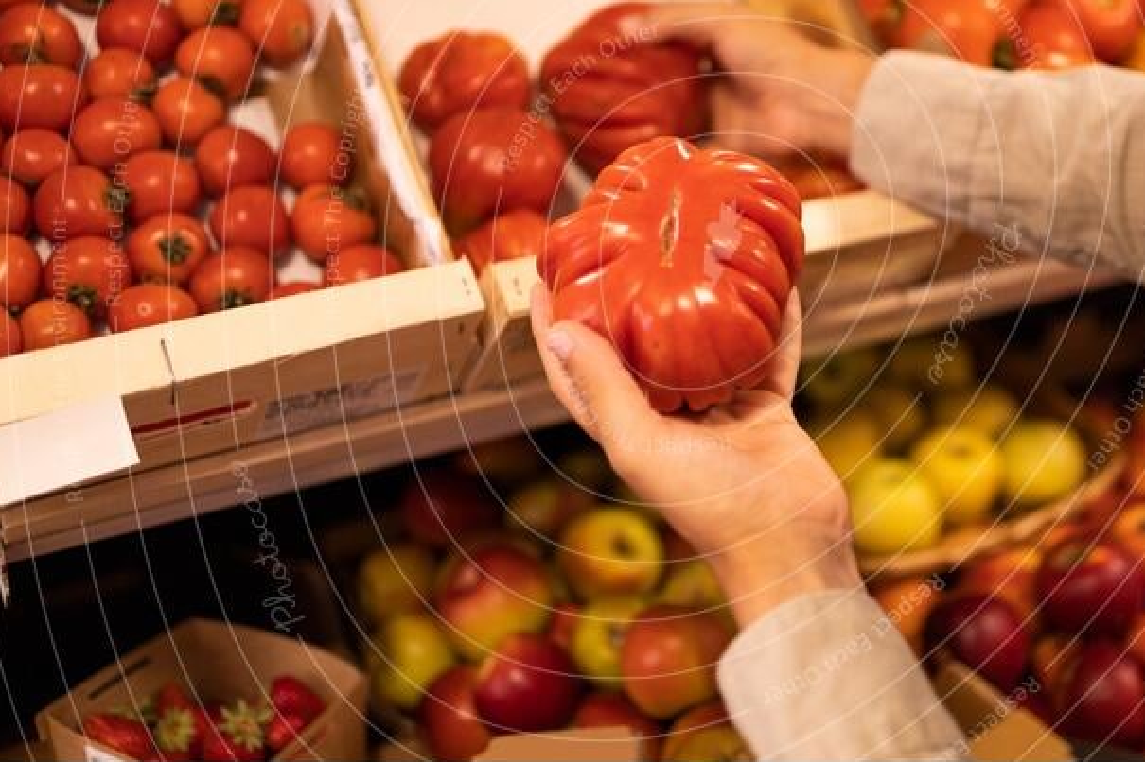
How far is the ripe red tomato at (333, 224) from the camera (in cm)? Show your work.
Opposite edges: (290, 225), (375, 225)
Physical size ~ 6.0 cm
Apparent size = 375 - 290 = 85 px
Focal length ~ 1250 px
Distance = focal length * physical size / apparent size = 1250 * 6.0 / 85 = 88.2 cm
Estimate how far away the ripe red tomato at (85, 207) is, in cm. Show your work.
Opposite edges: (32, 202), (126, 202)
Physical size ~ 6.2 cm
Apparent size = 126 - 32 = 94 px
Distance = focal length * physical size / apparent size = 1250 * 6.2 / 94 = 82.4 cm
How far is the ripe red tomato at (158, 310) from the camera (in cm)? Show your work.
Opposite edges: (106, 318), (195, 301)
Physical size ~ 5.8 cm
Apparent size = sqrt((195 - 106)**2 + (318 - 301)**2) = 91 px
Distance = focal length * physical size / apparent size = 1250 * 5.8 / 91 = 79.7 cm
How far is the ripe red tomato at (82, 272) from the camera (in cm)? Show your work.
Opposite edges: (54, 248), (127, 287)
Physical size ~ 5.4 cm
Apparent size = sqrt((127 - 54)**2 + (287 - 248)**2) = 83 px
Distance = focal length * physical size / apparent size = 1250 * 5.4 / 83 = 81.3 cm
